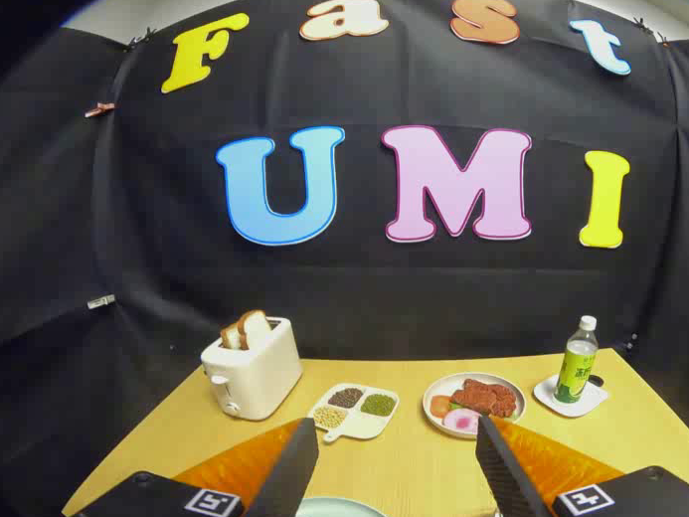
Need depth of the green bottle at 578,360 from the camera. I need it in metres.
About 0.442 metres.

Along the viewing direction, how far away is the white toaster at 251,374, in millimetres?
About 569 millimetres.

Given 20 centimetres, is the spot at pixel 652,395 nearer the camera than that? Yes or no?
No.

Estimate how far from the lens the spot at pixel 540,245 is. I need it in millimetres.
About 735 millimetres.

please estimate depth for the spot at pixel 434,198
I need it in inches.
About 29.5 inches.

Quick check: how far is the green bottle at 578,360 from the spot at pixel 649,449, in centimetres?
About 25.8 centimetres.

